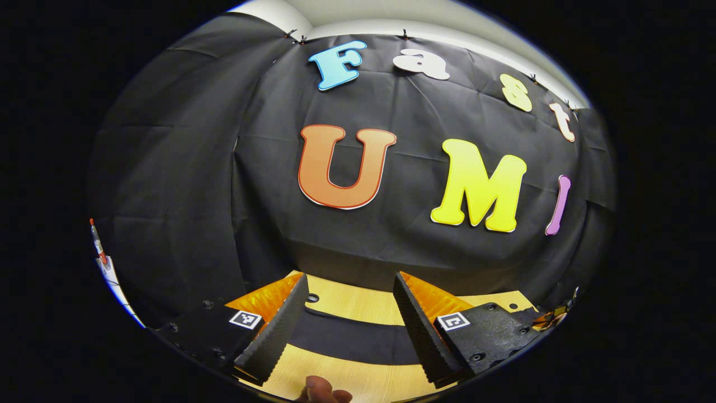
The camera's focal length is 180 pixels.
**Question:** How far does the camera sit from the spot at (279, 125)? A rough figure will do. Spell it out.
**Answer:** twenty inches

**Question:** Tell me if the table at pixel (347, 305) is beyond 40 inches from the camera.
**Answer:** no

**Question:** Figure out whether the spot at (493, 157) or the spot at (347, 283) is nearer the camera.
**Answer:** the spot at (493, 157)

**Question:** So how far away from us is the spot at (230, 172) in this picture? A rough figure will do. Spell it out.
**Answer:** twenty-one inches

